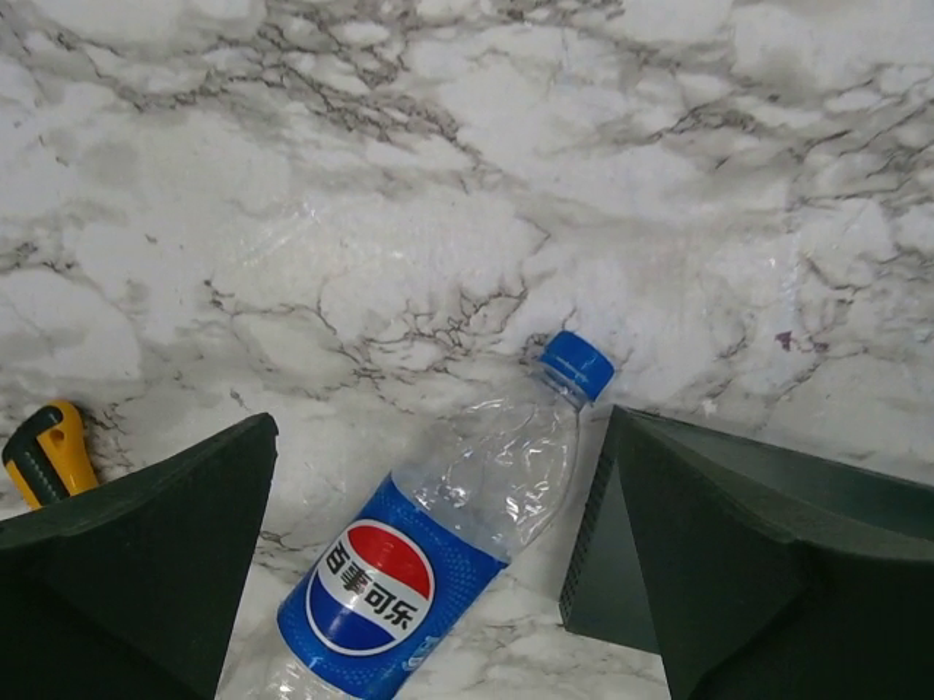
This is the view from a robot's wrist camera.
Which vertical direction in the image is the blue cap at 569,353 from the bottle at 448,518? Answer up or down. Answer: up
Based on the image, is the blue cap at 569,353 more than 1.2 inches across? Answer: no
